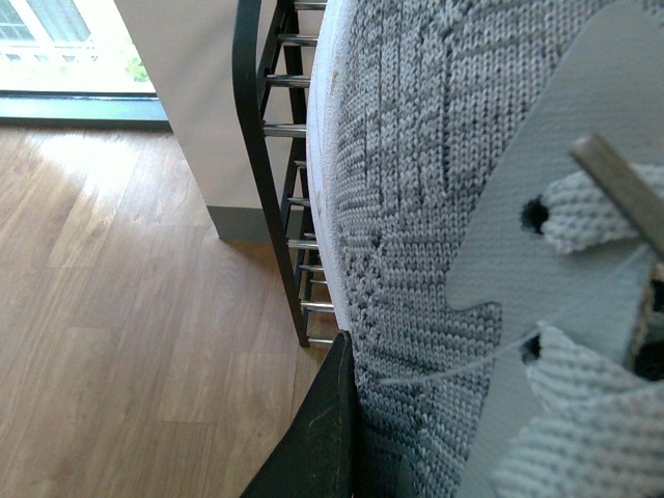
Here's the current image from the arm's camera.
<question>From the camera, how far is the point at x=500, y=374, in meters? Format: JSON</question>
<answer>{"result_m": 0.063}</answer>
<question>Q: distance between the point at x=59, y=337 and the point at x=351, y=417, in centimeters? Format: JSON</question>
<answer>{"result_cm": 76.4}</answer>
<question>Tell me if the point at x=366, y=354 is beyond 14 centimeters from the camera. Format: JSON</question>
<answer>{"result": false}</answer>
